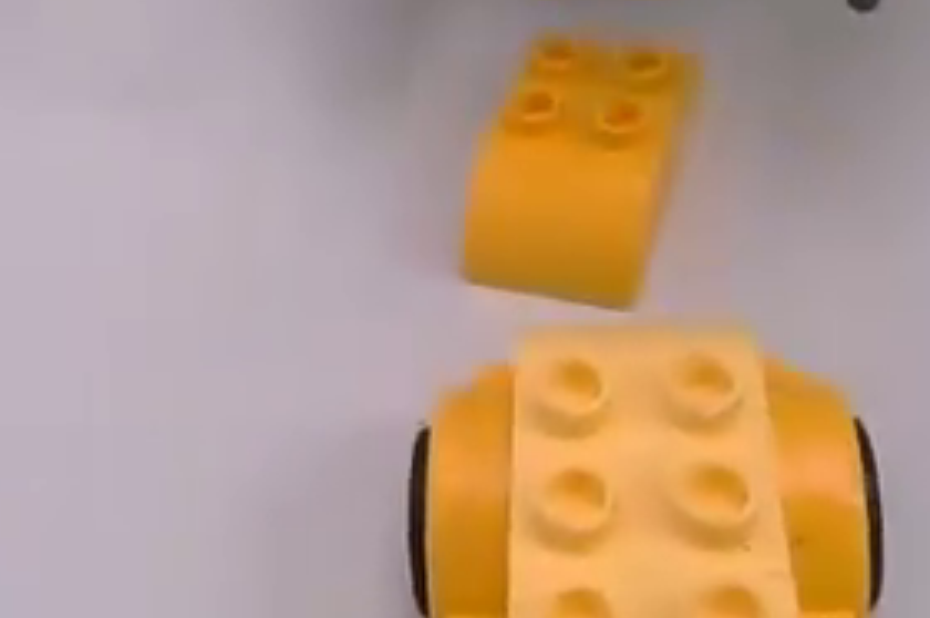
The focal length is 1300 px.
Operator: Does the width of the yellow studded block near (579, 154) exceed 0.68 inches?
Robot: yes
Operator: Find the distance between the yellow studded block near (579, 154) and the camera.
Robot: 8.8 inches
